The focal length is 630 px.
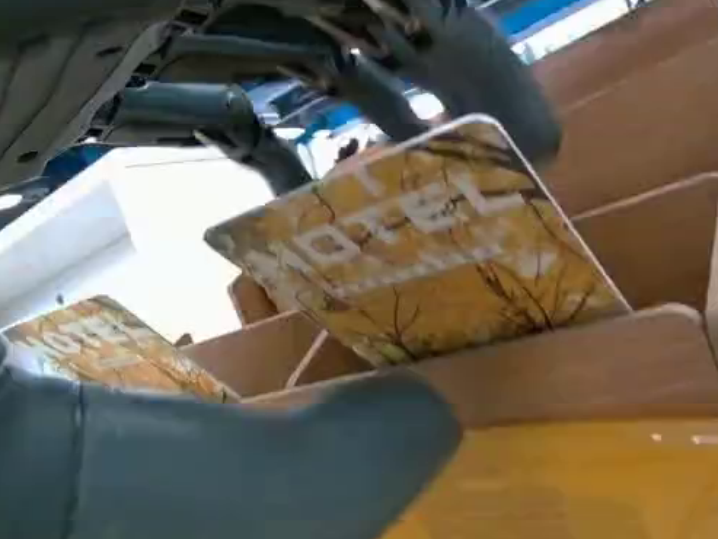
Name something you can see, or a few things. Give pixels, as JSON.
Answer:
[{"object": "card", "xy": [417, 257]}]

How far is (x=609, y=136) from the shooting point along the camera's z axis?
0.178m

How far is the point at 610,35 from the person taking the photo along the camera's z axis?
0.680 feet

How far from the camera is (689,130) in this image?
6.55 inches

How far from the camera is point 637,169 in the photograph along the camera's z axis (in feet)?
0.581

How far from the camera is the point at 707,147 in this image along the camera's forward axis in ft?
0.543
